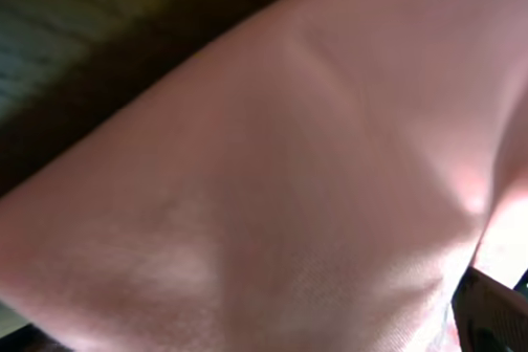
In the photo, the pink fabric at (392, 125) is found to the right of the gripper.
